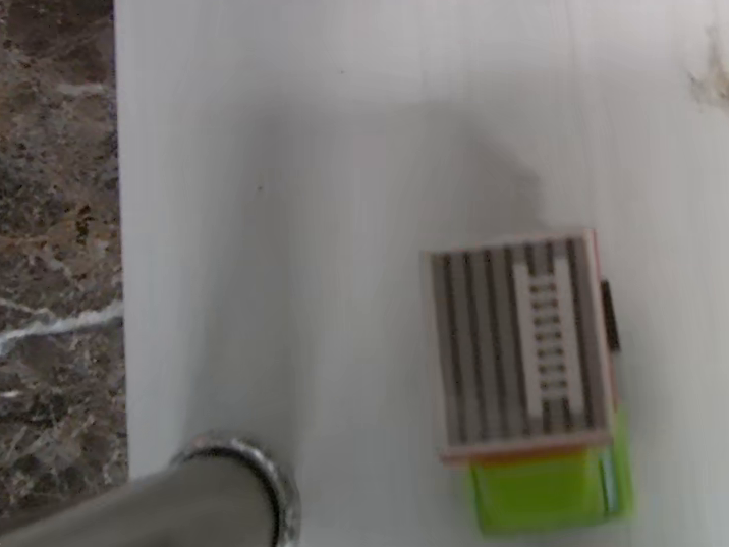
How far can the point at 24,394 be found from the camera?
0.838ft

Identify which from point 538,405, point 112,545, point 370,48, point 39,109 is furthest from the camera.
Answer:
point 39,109

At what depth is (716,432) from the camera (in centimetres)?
11.9

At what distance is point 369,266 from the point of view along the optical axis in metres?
0.146

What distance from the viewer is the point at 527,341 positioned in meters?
0.097

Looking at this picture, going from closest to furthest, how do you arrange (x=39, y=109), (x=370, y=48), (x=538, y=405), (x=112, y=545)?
(x=538, y=405)
(x=112, y=545)
(x=370, y=48)
(x=39, y=109)

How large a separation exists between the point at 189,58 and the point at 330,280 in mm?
56

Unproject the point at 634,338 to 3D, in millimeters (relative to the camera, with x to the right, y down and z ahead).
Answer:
(52, 12, 126)

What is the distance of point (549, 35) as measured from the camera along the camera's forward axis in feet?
0.441

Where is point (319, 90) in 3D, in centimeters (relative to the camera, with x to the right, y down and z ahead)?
(-0.8, -3.7, 15.2)

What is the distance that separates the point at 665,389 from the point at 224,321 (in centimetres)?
9.0

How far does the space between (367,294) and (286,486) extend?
3.8 centimetres

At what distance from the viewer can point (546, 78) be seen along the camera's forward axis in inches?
5.29

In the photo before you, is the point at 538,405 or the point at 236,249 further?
the point at 236,249

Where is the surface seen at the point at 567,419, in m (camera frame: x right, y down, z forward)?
(0.029, 0.019, 0.095)

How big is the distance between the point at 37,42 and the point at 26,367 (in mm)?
99

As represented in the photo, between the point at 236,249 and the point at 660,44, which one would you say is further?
the point at 236,249

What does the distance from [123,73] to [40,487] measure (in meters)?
0.137

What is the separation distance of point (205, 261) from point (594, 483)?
0.093 m

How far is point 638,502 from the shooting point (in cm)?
12.4

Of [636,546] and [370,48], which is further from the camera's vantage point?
[370,48]

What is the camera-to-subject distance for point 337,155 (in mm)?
150

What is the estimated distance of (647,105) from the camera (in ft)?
0.415
